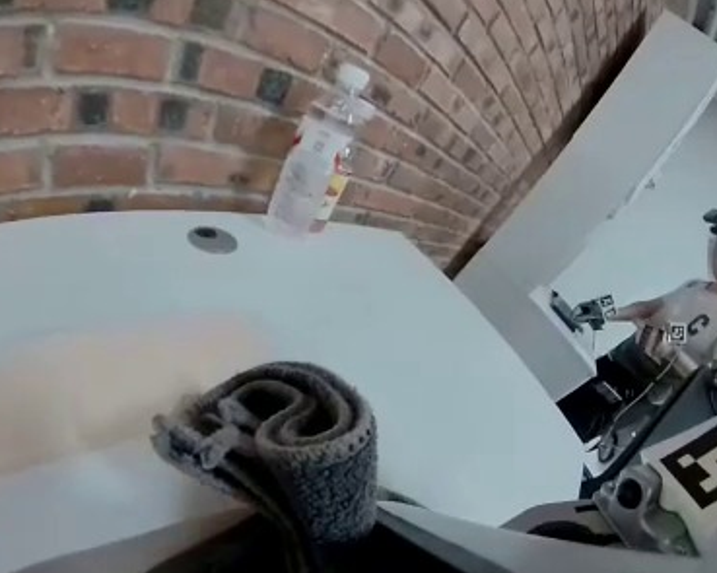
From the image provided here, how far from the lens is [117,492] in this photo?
104 mm

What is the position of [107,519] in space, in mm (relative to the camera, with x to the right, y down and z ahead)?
(-135, 119, 90)

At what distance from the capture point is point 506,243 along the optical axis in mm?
1050

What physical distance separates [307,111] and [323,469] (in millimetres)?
375

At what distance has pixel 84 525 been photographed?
0.263ft

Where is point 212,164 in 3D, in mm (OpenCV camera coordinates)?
(-180, -166, 354)

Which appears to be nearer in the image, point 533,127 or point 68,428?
point 68,428

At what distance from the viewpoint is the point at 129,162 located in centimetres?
27.6

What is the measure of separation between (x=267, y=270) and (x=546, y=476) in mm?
460

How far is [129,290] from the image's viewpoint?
21.6 cm

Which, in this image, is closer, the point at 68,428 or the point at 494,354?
the point at 68,428

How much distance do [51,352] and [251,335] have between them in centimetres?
16.2

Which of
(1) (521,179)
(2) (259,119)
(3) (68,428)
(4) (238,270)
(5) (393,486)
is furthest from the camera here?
(1) (521,179)

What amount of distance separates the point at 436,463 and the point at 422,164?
0.592 meters

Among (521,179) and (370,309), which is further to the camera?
(521,179)

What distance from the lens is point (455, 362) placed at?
0.396 m

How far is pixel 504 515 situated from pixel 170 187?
0.544 meters

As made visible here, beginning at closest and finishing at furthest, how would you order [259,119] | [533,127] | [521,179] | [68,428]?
[68,428] < [259,119] < [533,127] < [521,179]

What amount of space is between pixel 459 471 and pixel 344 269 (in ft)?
0.983

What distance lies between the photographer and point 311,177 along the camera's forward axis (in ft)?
1.206

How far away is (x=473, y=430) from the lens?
309 mm

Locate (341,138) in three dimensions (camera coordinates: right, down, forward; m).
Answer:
(-0.017, -0.174, 0.343)

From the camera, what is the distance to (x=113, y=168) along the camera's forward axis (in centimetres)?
26.6
